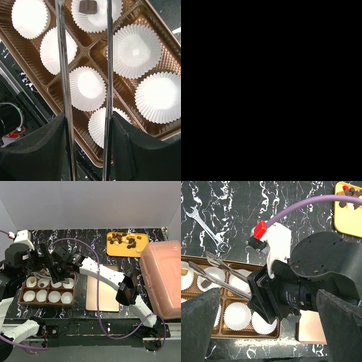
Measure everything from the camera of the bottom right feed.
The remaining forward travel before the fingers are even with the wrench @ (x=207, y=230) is 13.3 inches.
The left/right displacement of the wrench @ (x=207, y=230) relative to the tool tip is 7.5 inches to the left.
